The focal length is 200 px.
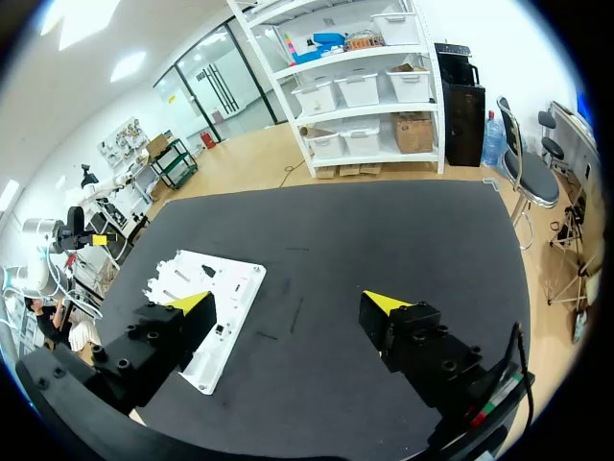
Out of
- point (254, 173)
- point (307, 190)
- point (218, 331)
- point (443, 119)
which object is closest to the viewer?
point (218, 331)

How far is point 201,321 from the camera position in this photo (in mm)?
88

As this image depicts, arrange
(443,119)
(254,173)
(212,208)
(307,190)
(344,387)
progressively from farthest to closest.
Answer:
(254,173), (443,119), (212,208), (307,190), (344,387)

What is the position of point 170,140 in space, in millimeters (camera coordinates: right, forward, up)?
(-2274, 2954, 1524)

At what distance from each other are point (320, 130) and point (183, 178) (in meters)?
2.40

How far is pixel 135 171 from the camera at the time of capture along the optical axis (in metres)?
2.83

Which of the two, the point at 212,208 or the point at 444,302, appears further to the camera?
the point at 212,208

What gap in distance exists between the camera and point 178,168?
9.632 ft

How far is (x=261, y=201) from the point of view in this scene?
0.51 m

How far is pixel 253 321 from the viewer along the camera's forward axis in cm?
29.6

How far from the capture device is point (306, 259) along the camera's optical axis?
343mm

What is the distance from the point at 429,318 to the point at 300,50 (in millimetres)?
1572

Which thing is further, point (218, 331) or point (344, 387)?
point (218, 331)

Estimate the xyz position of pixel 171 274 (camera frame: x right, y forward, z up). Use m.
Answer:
(-0.315, 0.436, -0.126)

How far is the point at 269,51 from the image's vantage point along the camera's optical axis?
200.6cm

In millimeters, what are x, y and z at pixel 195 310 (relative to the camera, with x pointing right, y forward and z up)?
(-49, 84, -42)

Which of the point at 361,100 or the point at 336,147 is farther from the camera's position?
the point at 336,147

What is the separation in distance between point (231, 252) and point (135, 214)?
344.8 cm

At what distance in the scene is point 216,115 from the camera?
3.22 m

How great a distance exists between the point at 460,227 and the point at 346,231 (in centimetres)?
20.8

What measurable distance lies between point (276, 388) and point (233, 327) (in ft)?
0.41

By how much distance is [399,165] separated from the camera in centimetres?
142.7

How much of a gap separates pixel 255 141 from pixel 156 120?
2.46 metres
